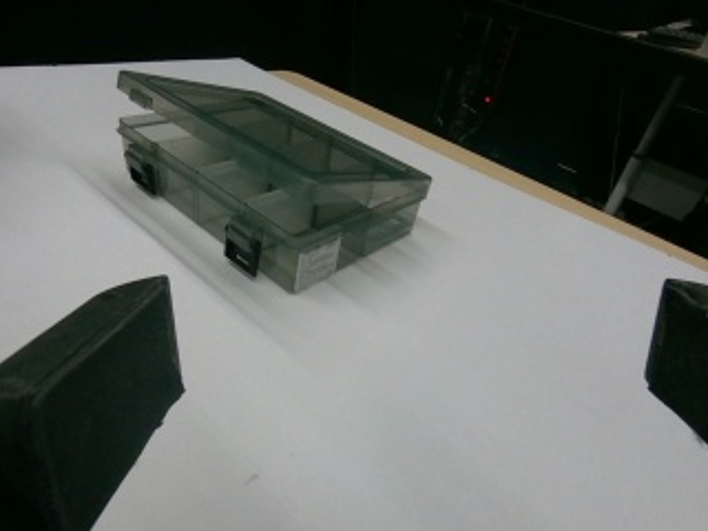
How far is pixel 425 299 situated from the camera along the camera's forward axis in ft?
1.008

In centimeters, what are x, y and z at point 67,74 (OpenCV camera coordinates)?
(-31.0, -20.8, 52.8)

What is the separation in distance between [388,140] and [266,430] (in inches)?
15.13

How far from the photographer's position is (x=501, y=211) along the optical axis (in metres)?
0.428

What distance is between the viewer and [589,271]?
369mm

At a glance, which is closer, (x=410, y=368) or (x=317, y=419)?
(x=317, y=419)

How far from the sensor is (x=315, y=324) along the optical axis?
272 millimetres

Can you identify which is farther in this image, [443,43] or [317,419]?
[443,43]

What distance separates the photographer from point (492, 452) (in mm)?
221

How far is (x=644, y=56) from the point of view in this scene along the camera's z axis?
0.993m

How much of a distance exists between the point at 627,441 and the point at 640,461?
0.036 feet

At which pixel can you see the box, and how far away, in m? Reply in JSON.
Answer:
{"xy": [271, 167], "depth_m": 0.295}

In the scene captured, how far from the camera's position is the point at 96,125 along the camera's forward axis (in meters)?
0.436

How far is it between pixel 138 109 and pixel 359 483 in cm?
42.7

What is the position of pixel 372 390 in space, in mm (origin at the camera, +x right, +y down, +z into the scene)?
(10, 62, 240)

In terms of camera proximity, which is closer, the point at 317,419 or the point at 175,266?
the point at 317,419

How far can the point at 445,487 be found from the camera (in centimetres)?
20.3

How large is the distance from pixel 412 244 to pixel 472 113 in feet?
6.096
